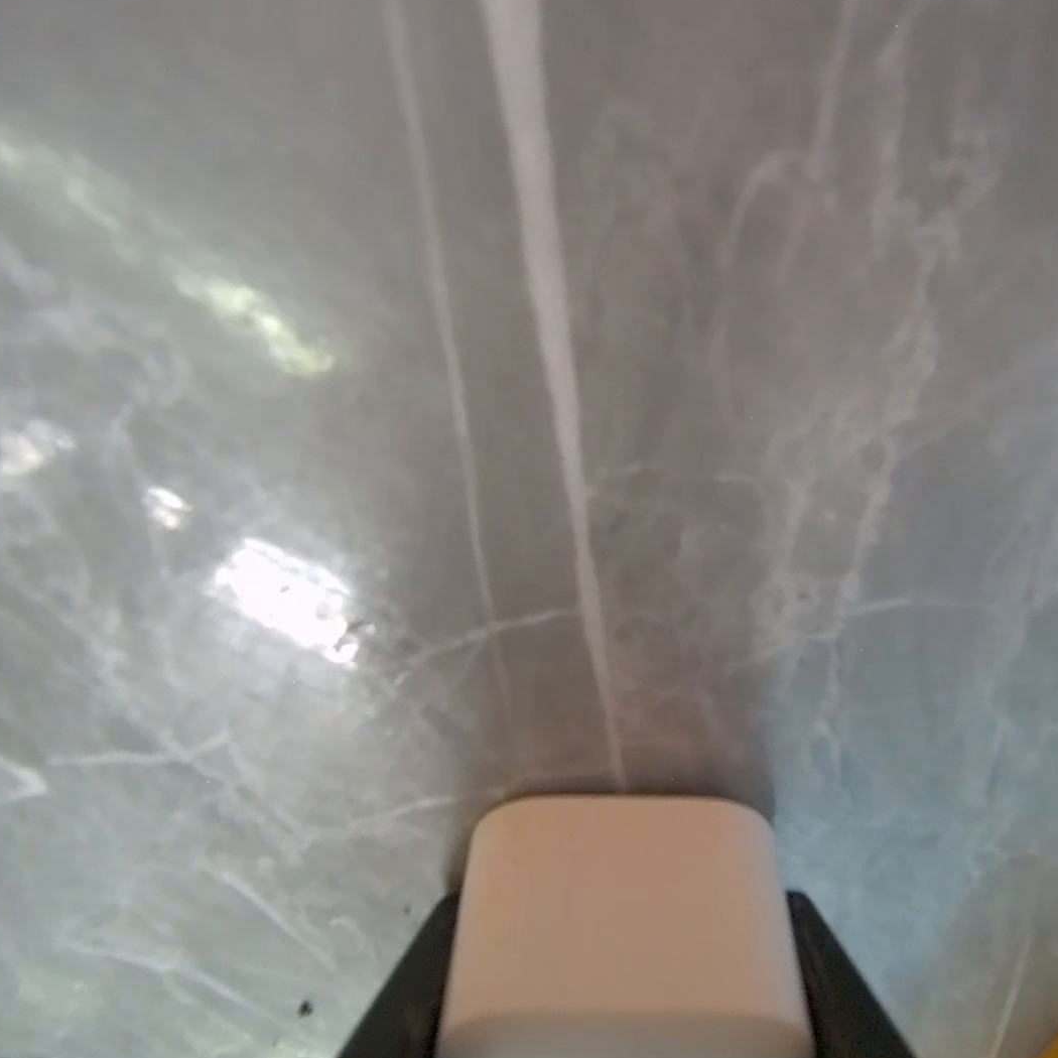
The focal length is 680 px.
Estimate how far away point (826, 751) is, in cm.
8.8
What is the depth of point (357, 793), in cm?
8.4
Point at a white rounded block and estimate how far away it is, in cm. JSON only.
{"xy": [590, 1000], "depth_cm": 6.6}
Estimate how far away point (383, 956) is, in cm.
10.0
